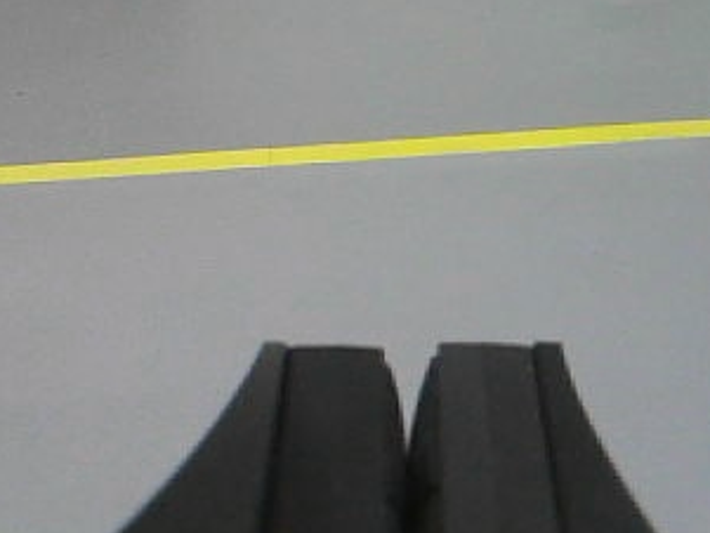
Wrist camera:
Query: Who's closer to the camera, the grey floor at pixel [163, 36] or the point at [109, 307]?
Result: The closer one is the point at [109, 307].
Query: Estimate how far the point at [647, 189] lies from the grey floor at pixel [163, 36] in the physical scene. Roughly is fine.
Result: approx 3 feet
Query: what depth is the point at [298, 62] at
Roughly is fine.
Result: Estimated at 7 feet.
